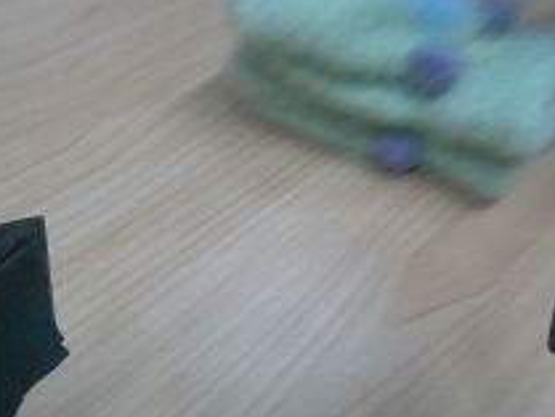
Question: How far does the point at (426,333) lie from the point of view of this shot?
Answer: 14.8cm.

Question: How far are the glove at (410,62) and the point at (78,152) from each other?
Answer: 11.6cm.

Question: Roughly how much farther back than the point at (11,397) is the point at (78,152)?
Answer: 12.5cm.

Question: What's the distance from my viewpoint to the glove at (410,62)?
Answer: 17.7cm.

Question: Distance of the point at (277,67) from the lens?
Answer: 19.3cm.

Question: Which is more close to camera, the point at (383,277) or the point at (420,184)?
Answer: The point at (383,277).

Question: Range to the point at (527,235)?
Answer: 17.4cm.

